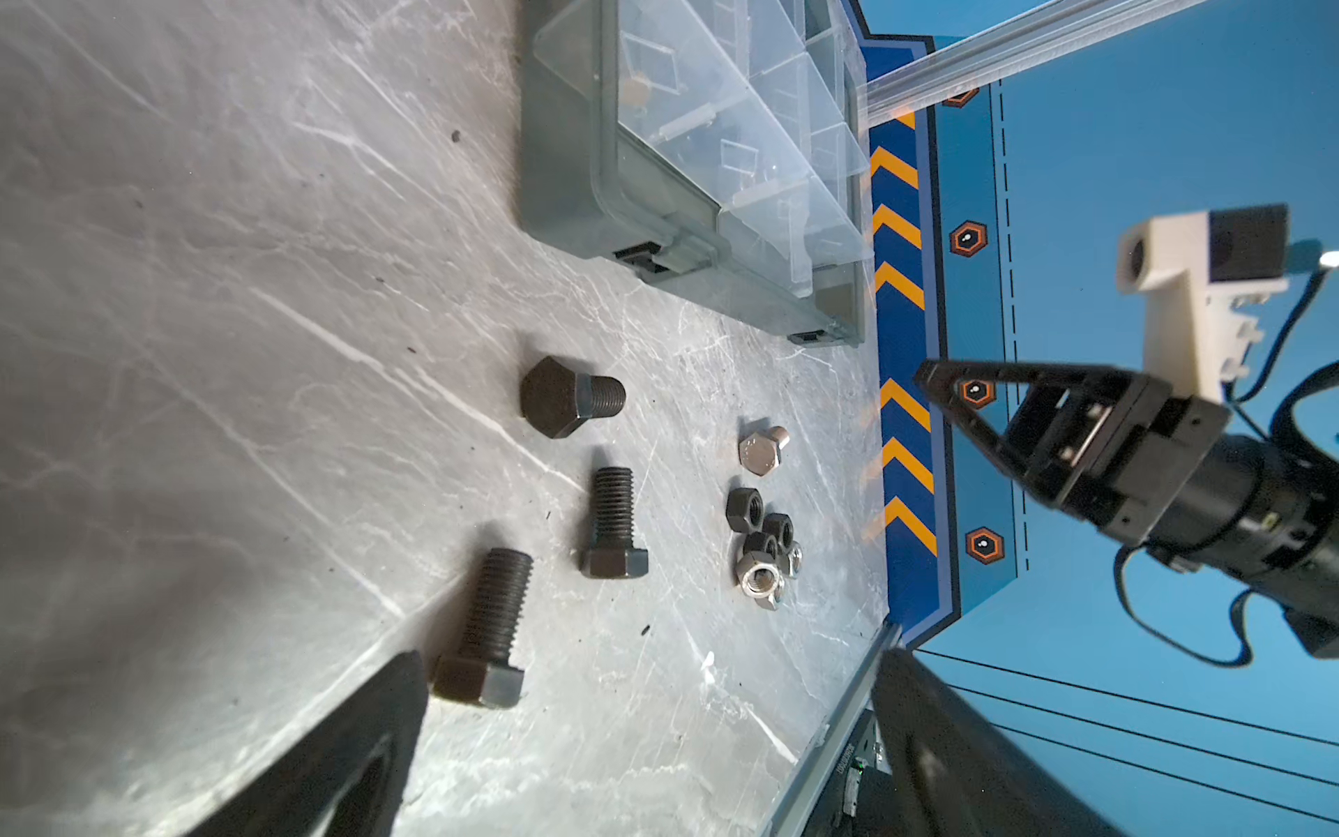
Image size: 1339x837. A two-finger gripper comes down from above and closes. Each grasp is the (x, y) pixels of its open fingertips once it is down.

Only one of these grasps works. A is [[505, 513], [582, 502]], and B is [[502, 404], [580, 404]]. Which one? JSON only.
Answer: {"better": "B", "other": "misses"}

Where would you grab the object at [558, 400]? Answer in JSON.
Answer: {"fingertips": [[522, 319], [564, 472]]}

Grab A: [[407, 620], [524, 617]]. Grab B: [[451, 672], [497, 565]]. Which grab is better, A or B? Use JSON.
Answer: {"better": "A", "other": "too_narrow"}

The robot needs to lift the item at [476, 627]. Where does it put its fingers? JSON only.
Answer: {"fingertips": [[407, 608], [526, 620]]}

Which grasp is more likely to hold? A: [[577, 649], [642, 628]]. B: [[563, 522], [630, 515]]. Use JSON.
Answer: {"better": "B", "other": "misses"}

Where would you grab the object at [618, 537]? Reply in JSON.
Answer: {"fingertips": [[543, 547], [640, 529]]}

